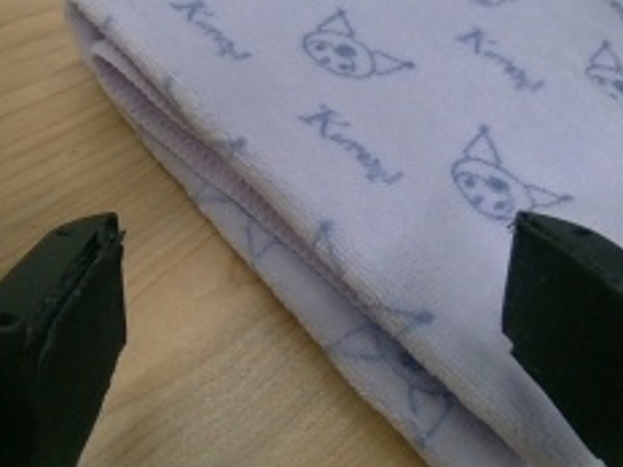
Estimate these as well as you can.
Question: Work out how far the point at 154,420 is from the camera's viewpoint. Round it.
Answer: 13cm

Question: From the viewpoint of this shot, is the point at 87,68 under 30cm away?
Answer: yes

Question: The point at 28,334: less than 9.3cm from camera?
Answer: yes

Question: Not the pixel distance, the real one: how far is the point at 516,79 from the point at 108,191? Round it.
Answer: 12cm

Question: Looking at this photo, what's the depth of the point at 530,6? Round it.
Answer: 18cm

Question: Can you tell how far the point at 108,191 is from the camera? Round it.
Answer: 15cm

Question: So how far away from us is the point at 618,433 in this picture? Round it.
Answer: 8cm

